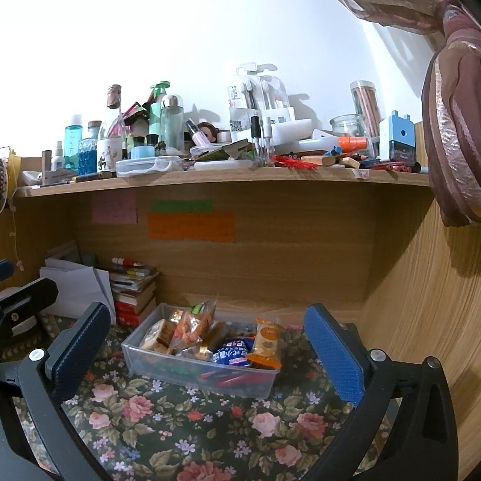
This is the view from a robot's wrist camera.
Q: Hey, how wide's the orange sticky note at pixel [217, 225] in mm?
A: 59 mm.
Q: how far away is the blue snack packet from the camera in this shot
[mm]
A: 332 mm.
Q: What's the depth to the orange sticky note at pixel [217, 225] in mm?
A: 505 mm.
